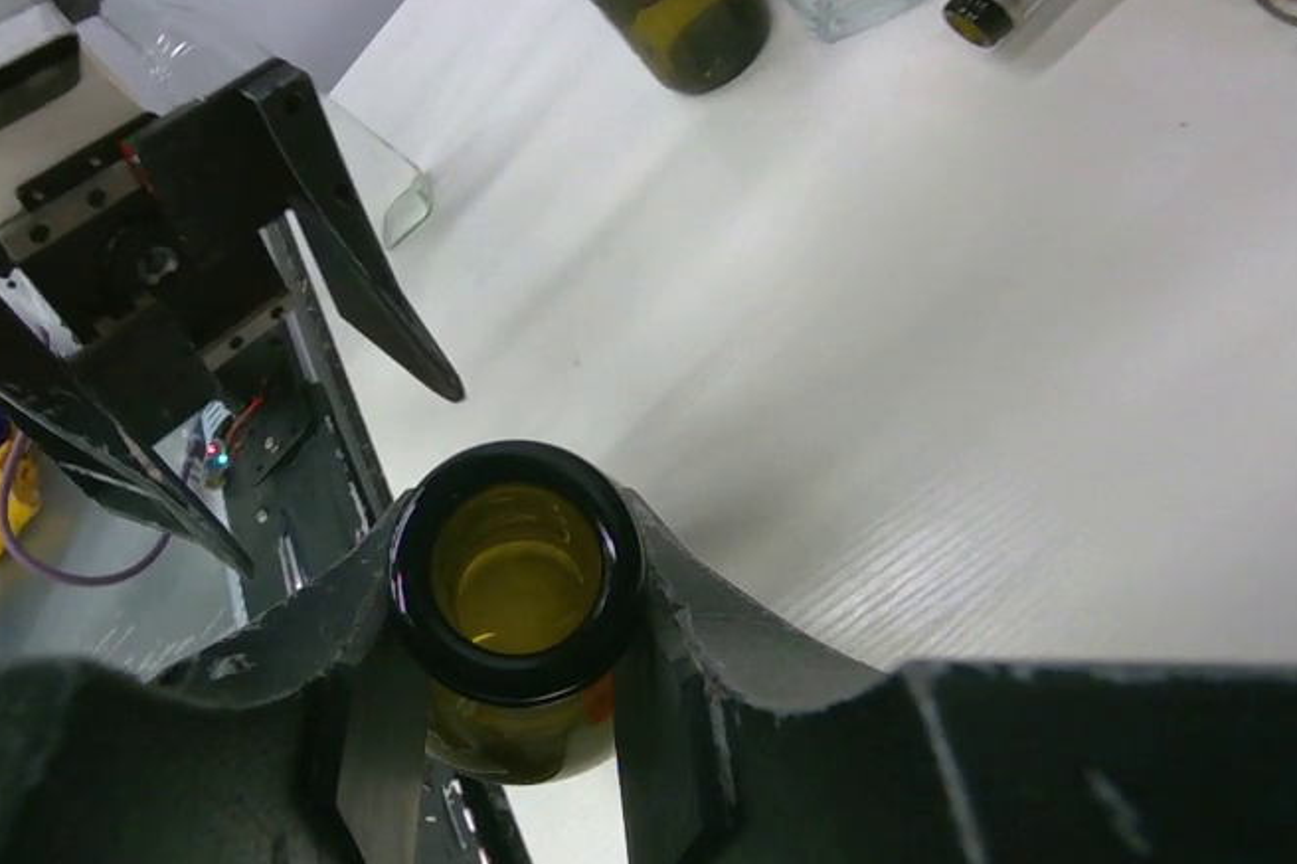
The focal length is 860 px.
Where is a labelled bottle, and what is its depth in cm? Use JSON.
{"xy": [515, 558], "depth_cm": 12.2}
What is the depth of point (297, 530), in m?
0.56
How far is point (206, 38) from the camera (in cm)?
52.2
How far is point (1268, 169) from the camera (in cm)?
28.9
